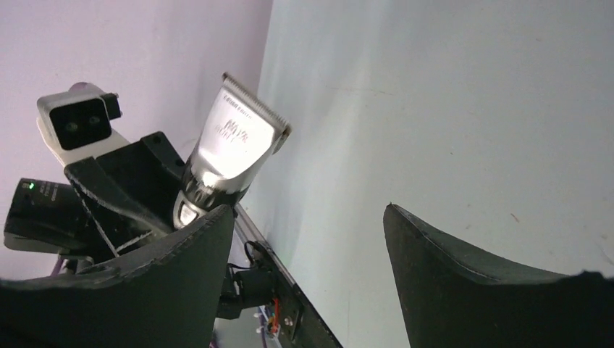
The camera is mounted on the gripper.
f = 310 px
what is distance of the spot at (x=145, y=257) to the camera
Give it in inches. ~3.3 inches
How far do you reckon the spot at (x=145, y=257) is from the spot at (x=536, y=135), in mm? ~247 millimeters
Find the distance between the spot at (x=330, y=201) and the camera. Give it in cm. ~42.4 centimeters
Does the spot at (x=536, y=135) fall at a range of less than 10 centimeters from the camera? no
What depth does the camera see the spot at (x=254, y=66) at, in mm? ~712 millimeters
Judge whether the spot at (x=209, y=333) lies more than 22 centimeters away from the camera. no
